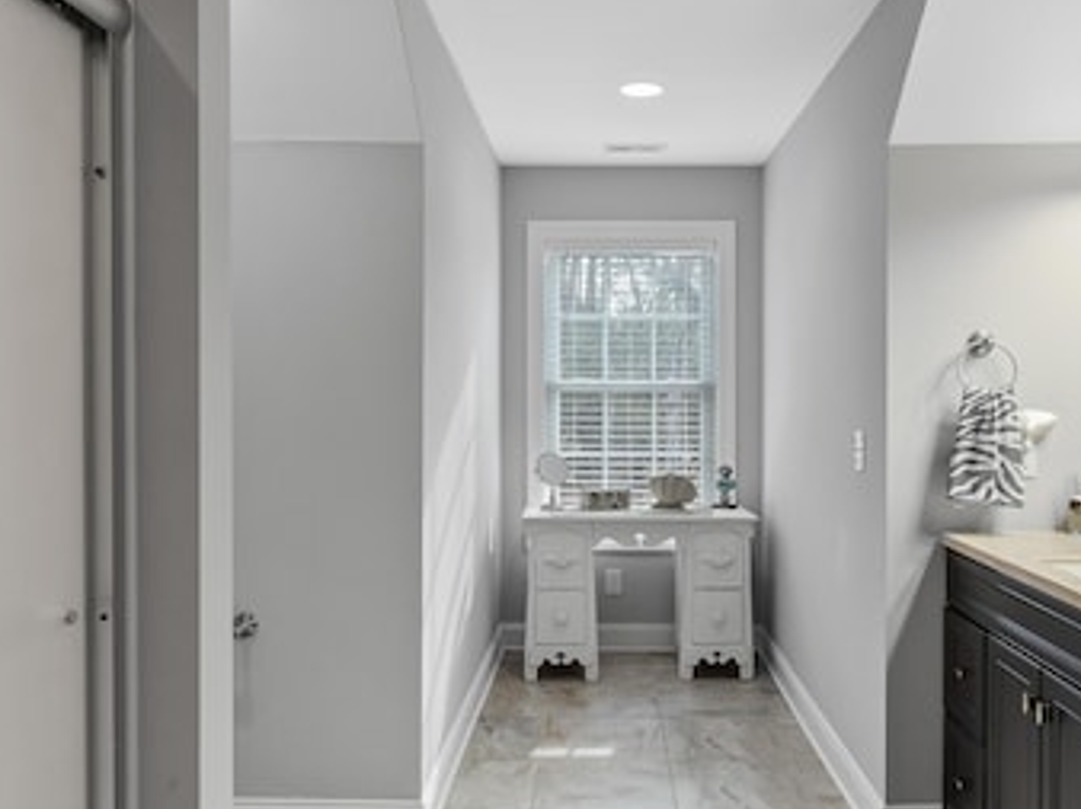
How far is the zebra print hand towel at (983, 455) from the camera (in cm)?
314.8
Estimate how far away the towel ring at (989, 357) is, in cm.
328.1
